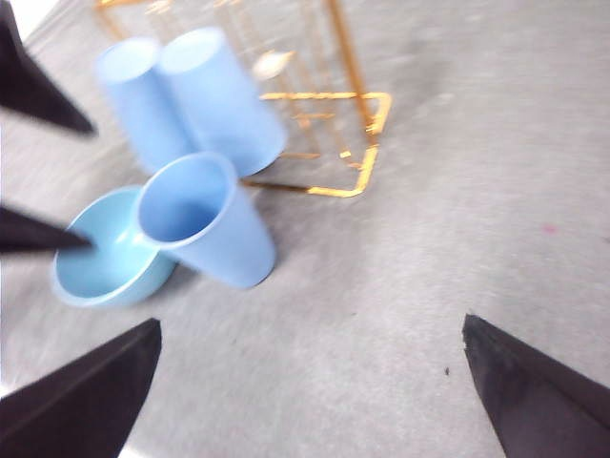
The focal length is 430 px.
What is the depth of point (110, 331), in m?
0.412
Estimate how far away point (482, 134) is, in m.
0.388
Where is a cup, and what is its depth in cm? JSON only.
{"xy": [195, 214], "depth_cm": 36.9}
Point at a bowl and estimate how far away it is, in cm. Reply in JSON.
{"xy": [124, 269], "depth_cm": 43.2}
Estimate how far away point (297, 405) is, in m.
0.319
